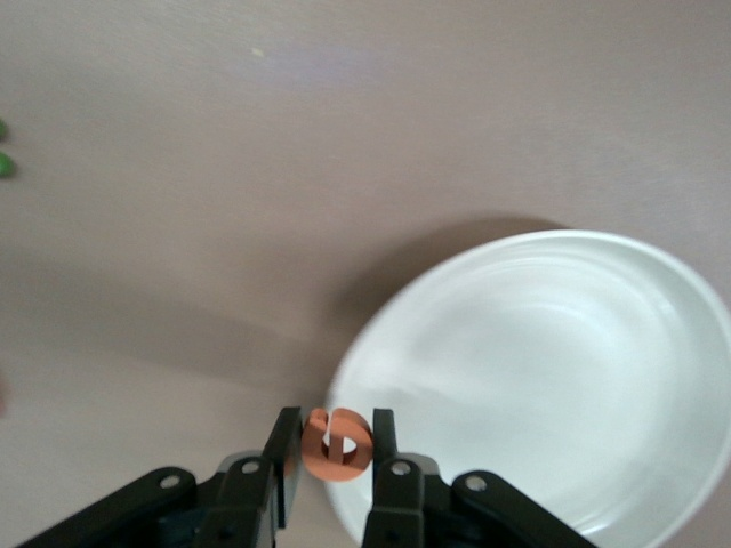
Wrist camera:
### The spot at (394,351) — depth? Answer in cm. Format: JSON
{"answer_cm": 20.3}

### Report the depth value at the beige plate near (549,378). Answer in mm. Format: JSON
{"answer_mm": 216}

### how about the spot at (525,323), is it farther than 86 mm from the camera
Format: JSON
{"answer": true}

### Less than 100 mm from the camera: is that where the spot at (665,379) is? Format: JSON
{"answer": false}

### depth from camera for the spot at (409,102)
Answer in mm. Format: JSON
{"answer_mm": 185}

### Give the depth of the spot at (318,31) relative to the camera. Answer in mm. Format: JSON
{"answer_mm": 175}

